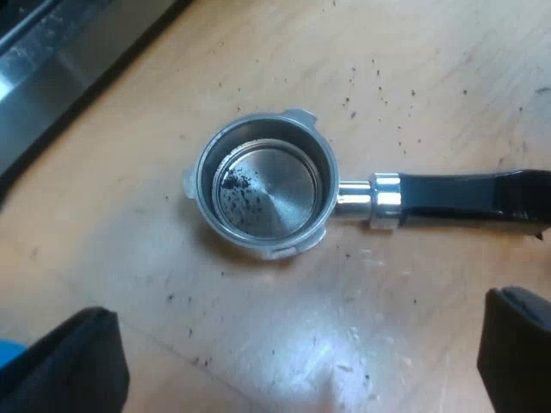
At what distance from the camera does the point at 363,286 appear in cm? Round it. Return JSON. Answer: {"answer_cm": 24}
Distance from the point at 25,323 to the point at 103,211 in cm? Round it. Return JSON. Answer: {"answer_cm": 6}
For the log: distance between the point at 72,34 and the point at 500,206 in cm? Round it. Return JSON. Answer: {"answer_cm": 20}
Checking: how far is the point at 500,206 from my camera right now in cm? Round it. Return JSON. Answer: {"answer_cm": 23}
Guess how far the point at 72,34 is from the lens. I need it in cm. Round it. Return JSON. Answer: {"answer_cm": 22}
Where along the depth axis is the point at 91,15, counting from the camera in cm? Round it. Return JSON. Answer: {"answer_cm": 23}
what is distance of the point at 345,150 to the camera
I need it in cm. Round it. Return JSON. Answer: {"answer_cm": 27}
